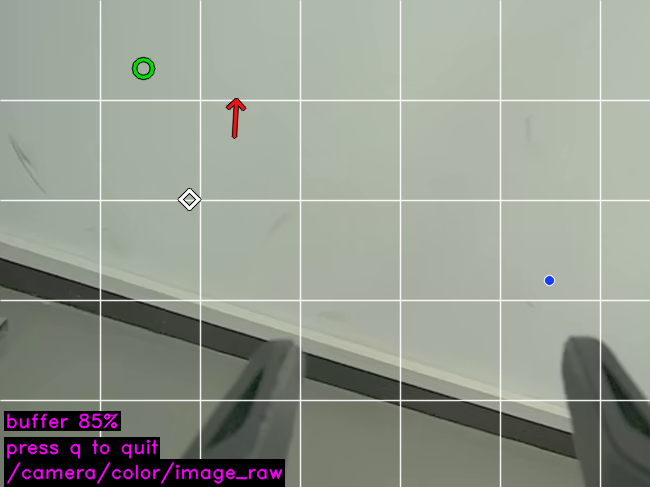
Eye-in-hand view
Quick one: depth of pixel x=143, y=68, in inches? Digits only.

25.1

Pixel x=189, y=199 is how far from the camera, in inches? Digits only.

27.5

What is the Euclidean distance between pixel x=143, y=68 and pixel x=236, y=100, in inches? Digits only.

3.5

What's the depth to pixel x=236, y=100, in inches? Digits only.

24.8

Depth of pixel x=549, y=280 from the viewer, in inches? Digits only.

25.4

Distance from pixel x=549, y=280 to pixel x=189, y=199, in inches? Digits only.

15.2

